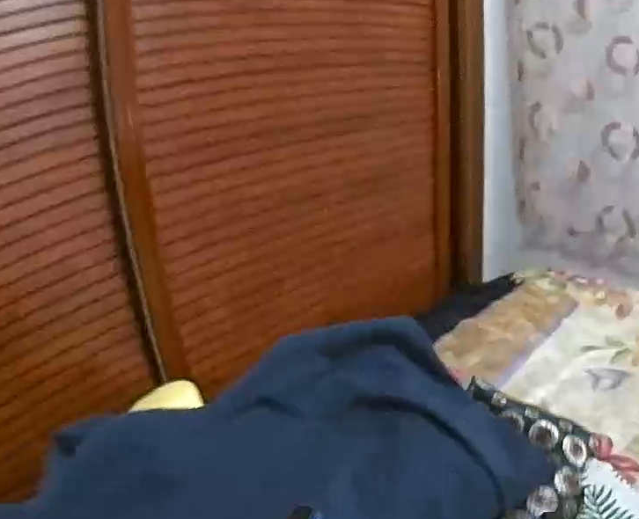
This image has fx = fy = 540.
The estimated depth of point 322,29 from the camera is 88.5 cm.
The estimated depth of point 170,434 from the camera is 26.0 cm.
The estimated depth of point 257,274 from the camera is 89.1 cm.
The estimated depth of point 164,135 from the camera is 74.0 cm.
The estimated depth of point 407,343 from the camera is 28.8 cm.
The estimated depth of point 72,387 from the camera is 72.2 cm.
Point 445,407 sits 24.6 cm from the camera.
